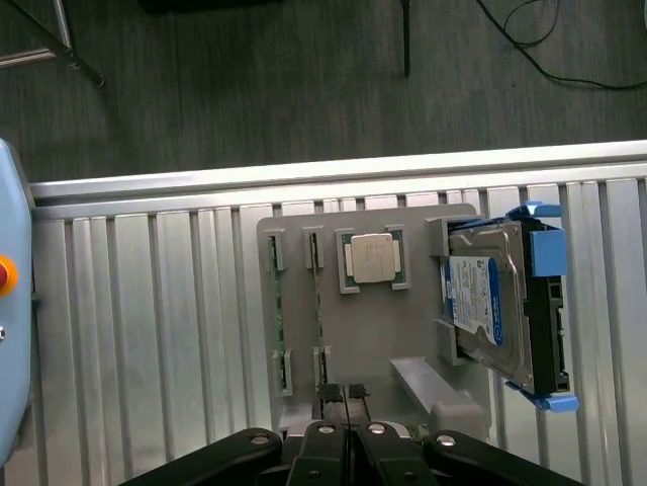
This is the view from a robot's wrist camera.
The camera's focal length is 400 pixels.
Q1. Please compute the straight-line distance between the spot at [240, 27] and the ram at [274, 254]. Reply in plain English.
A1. The Euclidean distance from the spot at [240, 27] to the ram at [274, 254] measures 1150 mm.

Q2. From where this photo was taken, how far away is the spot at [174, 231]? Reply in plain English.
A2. The spot at [174, 231] is at a depth of 377 mm.

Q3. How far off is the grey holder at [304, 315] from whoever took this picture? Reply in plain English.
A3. The camera is separated from the grey holder at [304, 315] by 370 mm.

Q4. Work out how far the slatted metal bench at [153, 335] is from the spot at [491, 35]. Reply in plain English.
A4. As the crow flies, the slatted metal bench at [153, 335] to the spot at [491, 35] is 1381 mm.

